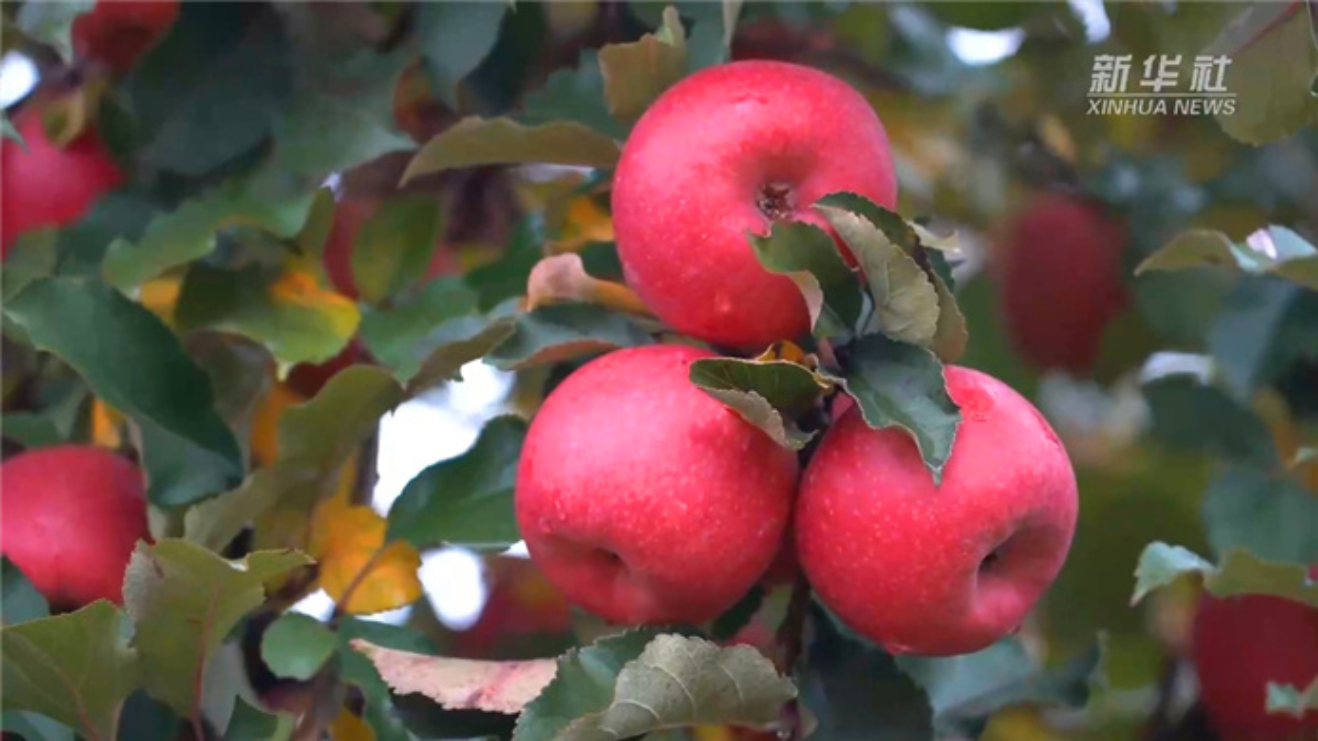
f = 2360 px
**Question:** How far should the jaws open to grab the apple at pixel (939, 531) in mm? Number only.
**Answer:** 75

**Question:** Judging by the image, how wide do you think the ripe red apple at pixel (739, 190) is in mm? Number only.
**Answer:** 82

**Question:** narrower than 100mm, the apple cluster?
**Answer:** no

